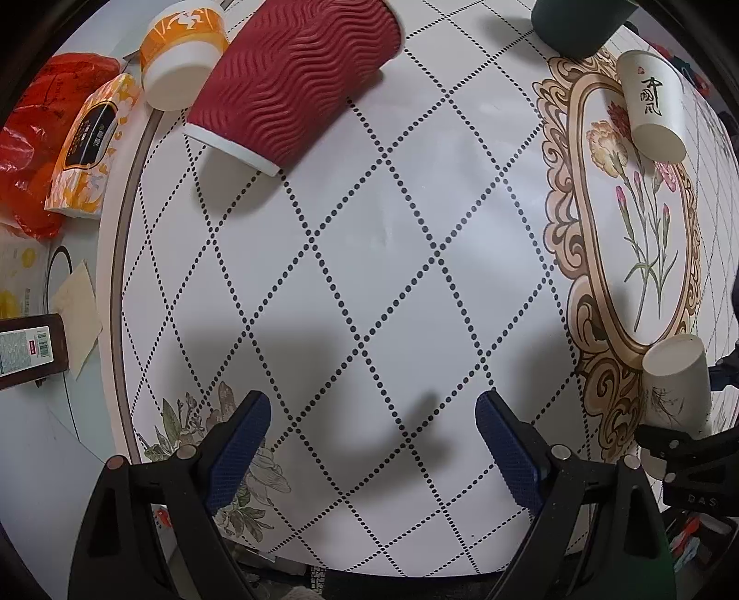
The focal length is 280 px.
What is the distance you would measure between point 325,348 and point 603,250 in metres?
0.31

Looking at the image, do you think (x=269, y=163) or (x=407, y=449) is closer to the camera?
(x=269, y=163)

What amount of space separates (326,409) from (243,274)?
15.3cm

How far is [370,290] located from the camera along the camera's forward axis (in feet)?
0.81

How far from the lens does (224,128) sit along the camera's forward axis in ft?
0.49

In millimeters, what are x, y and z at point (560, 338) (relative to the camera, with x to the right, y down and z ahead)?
(187, 27, 238)

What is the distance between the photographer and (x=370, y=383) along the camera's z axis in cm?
25.3

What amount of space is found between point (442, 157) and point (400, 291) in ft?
0.44

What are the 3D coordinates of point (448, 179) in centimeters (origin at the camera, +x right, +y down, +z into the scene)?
(7.0, -12.3, 23.5)

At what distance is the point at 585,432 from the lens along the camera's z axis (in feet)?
0.79

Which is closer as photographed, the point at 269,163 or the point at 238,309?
the point at 269,163

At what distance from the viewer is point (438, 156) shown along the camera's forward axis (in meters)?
0.23

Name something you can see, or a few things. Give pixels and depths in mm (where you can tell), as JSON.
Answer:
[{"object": "red ribbed cup", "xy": [300, 78], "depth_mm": 149}, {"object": "patterned table", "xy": [369, 276], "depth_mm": 247}, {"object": "orange-and-white cup", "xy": [183, 55]}, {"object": "white paper cup", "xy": [679, 387]}]

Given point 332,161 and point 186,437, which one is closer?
point 332,161

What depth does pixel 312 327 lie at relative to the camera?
253 millimetres

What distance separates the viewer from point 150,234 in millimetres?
261

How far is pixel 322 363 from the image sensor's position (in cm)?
25.5

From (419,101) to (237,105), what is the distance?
0.18 metres
